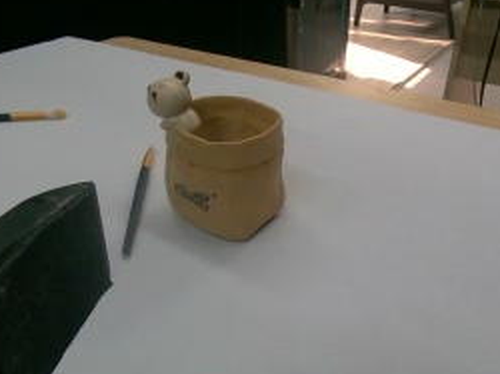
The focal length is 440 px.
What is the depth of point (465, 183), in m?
0.36
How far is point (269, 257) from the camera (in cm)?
29.0
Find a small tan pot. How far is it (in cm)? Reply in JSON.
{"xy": [225, 191], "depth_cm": 27.6}
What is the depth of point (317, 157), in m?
0.40
